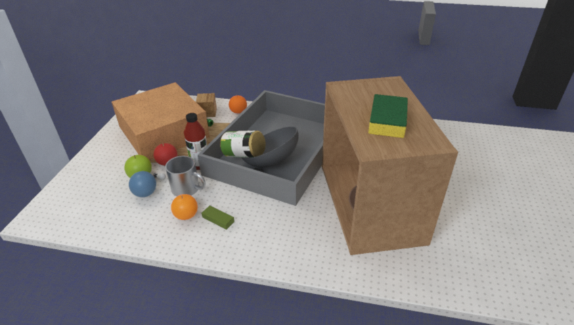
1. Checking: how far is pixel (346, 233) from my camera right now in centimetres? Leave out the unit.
101.3
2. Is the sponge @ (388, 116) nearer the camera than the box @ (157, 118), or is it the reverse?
sponge
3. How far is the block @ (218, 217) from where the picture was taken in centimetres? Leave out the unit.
105.4
